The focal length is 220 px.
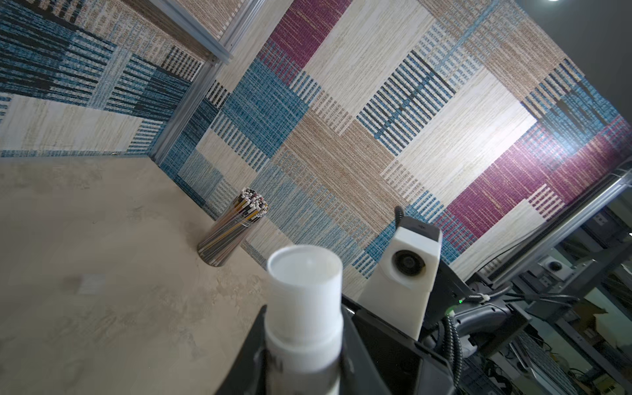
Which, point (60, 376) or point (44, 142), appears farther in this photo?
point (44, 142)

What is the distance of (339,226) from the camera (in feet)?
2.293

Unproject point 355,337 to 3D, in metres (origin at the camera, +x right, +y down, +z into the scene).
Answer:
(0.017, 0.045, 0.073)

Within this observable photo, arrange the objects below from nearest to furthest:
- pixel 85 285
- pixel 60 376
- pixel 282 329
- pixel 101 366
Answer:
1. pixel 282 329
2. pixel 60 376
3. pixel 101 366
4. pixel 85 285

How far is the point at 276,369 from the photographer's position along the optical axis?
0.068 m

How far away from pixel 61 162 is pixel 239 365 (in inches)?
24.98

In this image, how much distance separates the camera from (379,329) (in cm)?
16.4

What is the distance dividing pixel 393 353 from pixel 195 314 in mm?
402

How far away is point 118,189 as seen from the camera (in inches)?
20.25

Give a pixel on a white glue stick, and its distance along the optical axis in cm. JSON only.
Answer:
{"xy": [304, 290], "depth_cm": 6.2}

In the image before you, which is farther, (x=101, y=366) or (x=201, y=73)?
(x=201, y=73)

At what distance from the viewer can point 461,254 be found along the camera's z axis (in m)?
0.661

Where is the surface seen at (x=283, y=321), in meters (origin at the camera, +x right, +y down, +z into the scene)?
(-0.006, 0.036, 0.065)

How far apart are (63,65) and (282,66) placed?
1.536 feet

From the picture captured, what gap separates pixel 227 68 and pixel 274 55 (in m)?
0.149

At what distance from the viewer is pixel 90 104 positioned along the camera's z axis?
0.480 meters

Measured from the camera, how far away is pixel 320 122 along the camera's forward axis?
2.161 ft

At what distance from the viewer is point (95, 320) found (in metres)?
0.317
